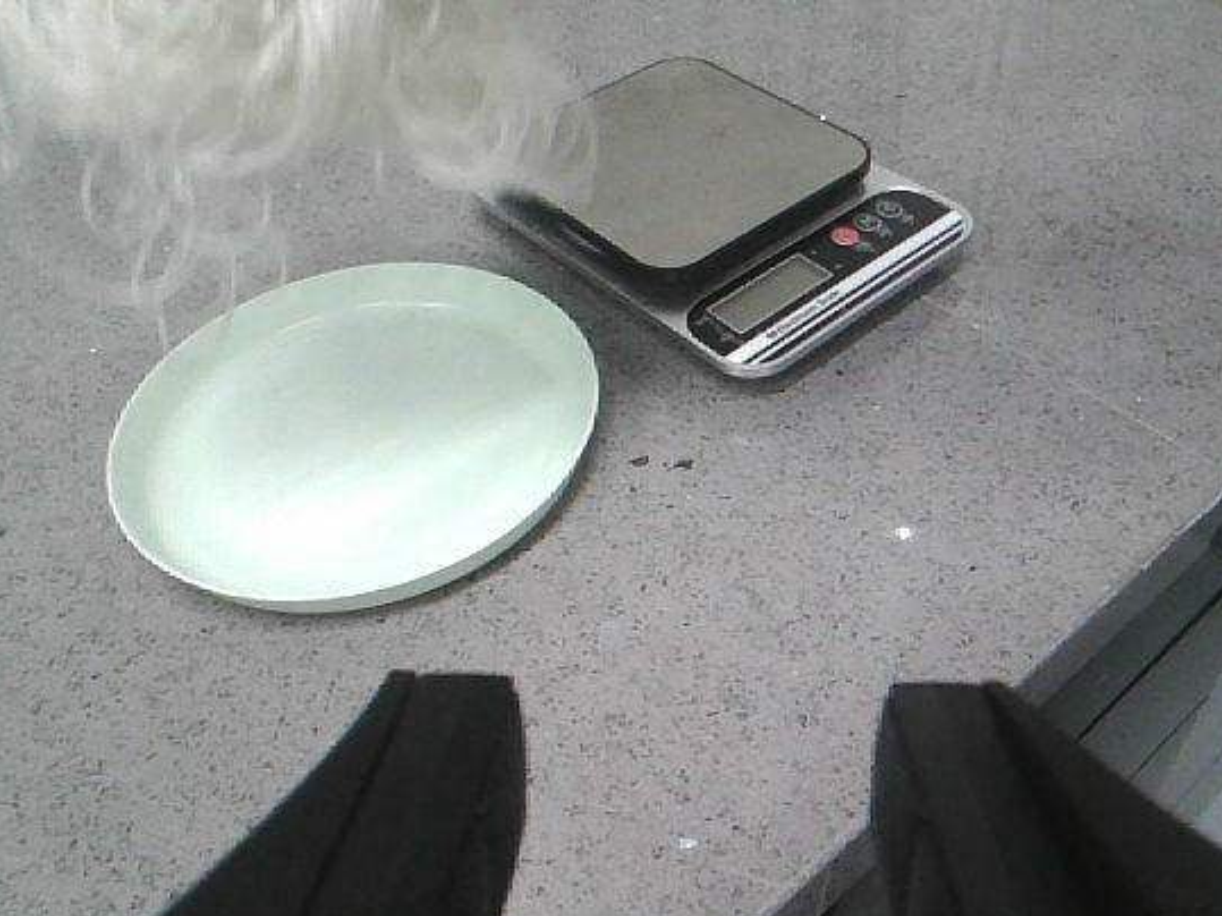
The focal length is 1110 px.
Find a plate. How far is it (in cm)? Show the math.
Position in the image: (370, 429)
Edge pixels: (110, 487), (597, 390)
Size in the image = √((597 - 110)² + (487 - 390)²) = 497 px
Actual size ≈ 18.0 cm
Depth = focal length · actual size / size in the image = 1110 · 18.0 / 497 = 40.2 cm
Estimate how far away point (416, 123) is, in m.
0.347
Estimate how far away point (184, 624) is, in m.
0.388
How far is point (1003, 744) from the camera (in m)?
0.101
